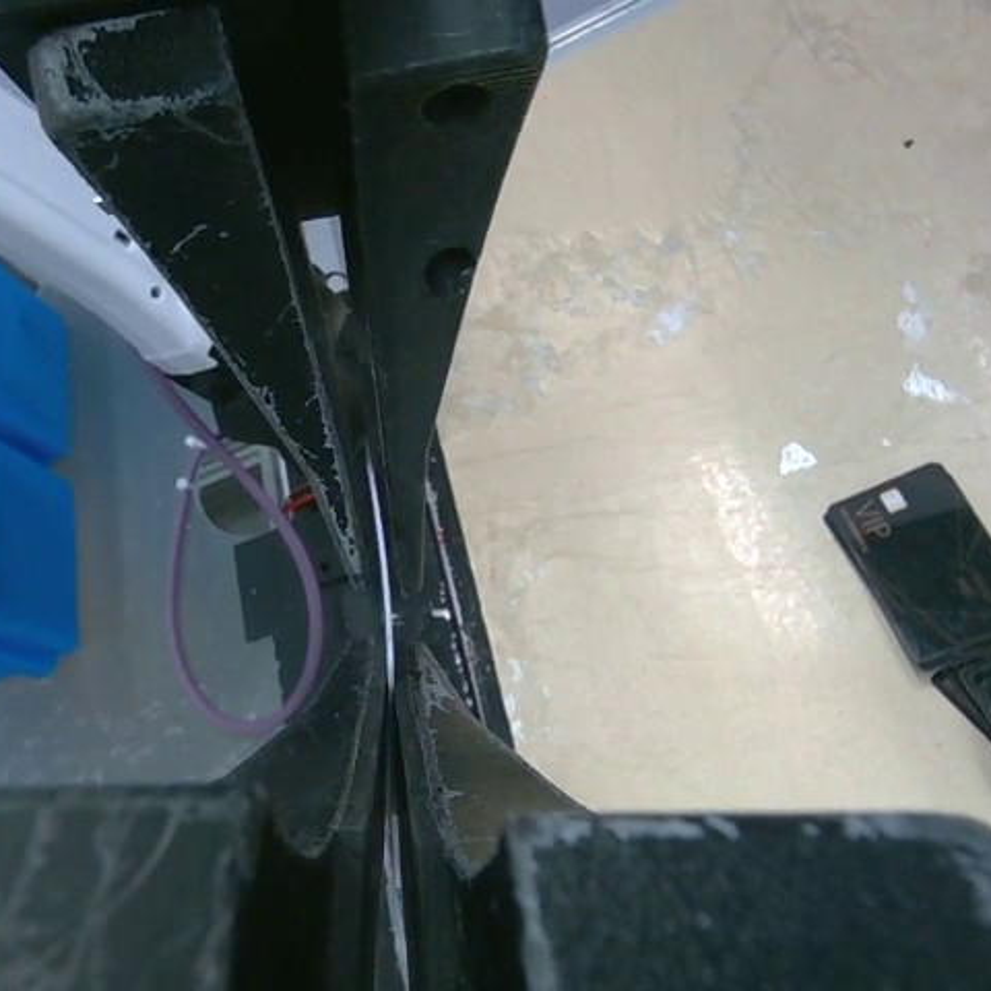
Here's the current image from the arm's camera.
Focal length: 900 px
Need to know how long the black card at pixel (950, 593) is before moving on. Answer in cm. Spell it out.
=> nine centimetres
Set the gripper width for the black card at pixel (950, 593): how wide is it (cm)? Spell it out.
=> six centimetres
